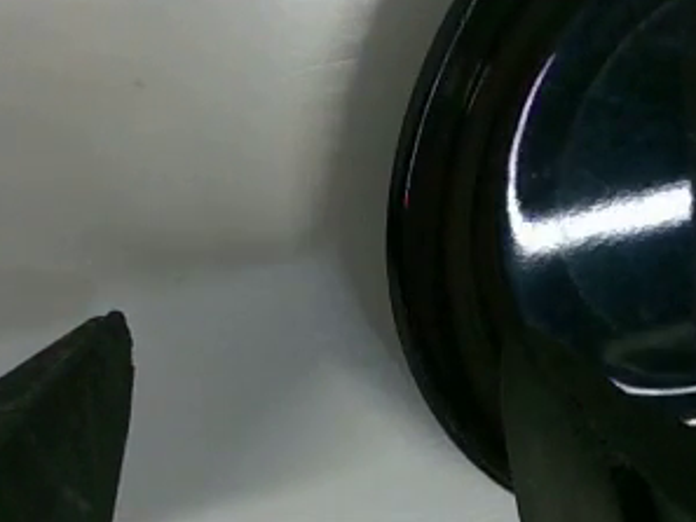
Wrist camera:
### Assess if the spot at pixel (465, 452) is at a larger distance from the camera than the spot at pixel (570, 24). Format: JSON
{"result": true}

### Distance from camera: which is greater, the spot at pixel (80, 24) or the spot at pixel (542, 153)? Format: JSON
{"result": "spot at pixel (542, 153)"}

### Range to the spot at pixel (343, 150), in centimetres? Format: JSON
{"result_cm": 15.6}

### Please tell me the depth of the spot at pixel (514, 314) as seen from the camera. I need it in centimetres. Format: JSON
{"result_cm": 17.5}

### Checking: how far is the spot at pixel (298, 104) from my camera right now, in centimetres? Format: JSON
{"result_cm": 15.1}

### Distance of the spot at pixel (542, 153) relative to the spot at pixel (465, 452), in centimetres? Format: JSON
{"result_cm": 5.9}

